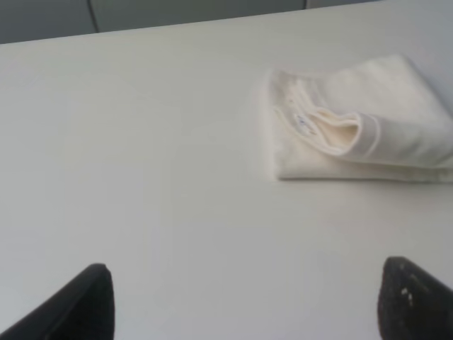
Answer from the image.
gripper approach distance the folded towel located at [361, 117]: 296 millimetres.
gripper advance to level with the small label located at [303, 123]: 372 millimetres.
